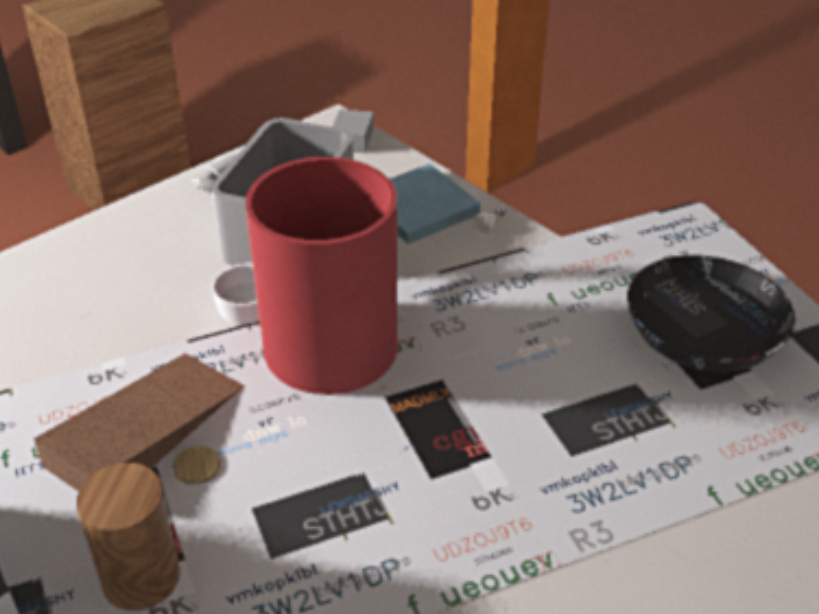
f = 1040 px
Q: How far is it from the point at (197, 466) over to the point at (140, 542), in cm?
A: 9.6
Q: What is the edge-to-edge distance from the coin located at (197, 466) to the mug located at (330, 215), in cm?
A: 6.3
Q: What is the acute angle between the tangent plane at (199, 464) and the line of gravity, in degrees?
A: 90
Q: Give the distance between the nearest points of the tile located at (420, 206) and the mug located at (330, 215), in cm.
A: 5.0
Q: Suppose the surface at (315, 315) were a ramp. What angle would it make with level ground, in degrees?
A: 90
